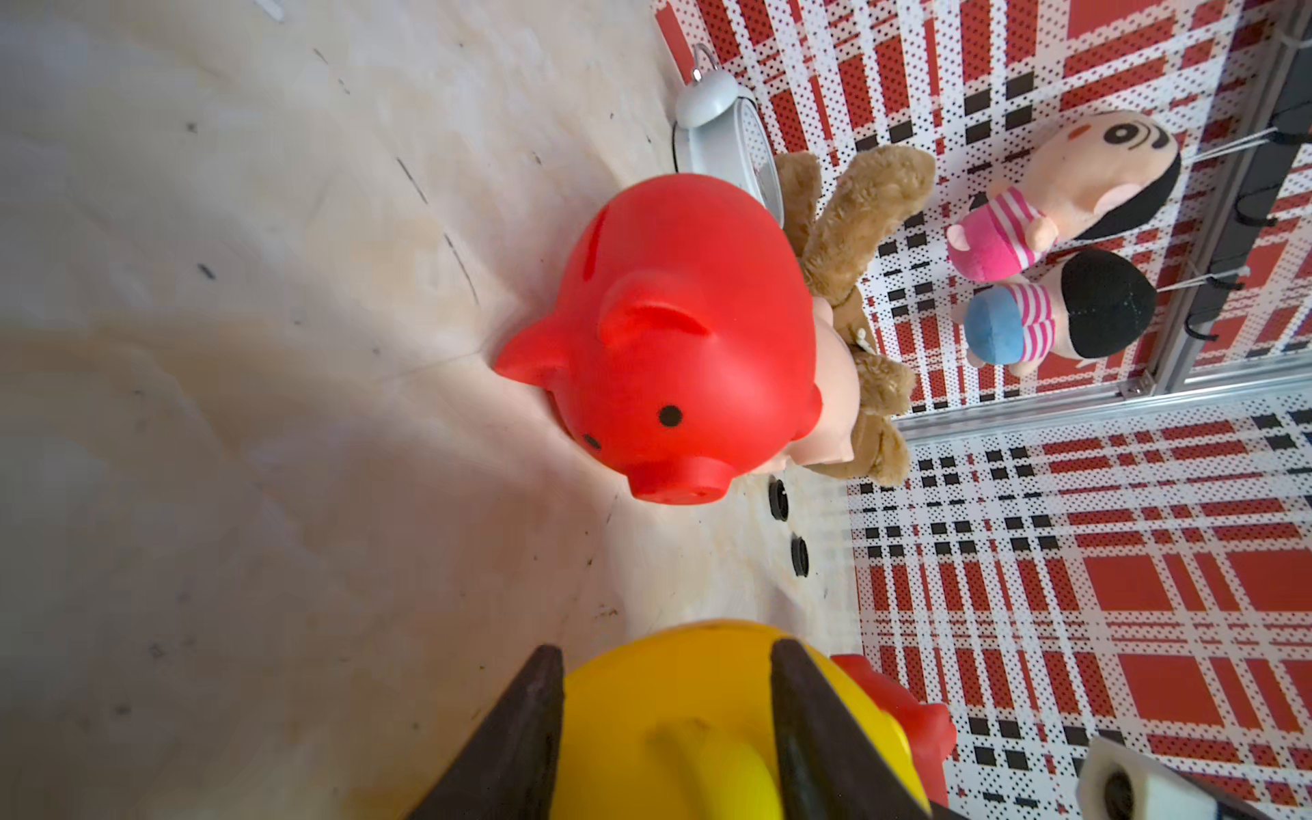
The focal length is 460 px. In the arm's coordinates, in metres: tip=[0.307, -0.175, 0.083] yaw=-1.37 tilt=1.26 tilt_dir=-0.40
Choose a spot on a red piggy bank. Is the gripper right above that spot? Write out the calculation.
Red piggy bank: pixel (672, 348)
Going straight down, the gripper lands at: (434, 658)
Gap right in the image: about 0.008 m
Gap up in the image: about 0.077 m
Image right, in the arm's axes = (cos(yaw), sin(yaw)) = (cos(-1.37), sin(-1.37)) = (0.199, -0.980)
Image up, in the arm's axes = (-sin(yaw), cos(yaw)) = (0.980, 0.199)
Move = gap right * image right + gap up * image up = 0.008 * (0.199, -0.980) + 0.077 * (0.980, 0.199) = (0.077, 0.007) m
Goal = tip + move = (0.307, -0.175) + (0.077, 0.007) = (0.384, -0.168) m
Distance to move = sqrt(0.077^2 + 0.007^2) = 0.077 m
Lined up (within 0.02 m)? 0.077 >= 0.02, so no
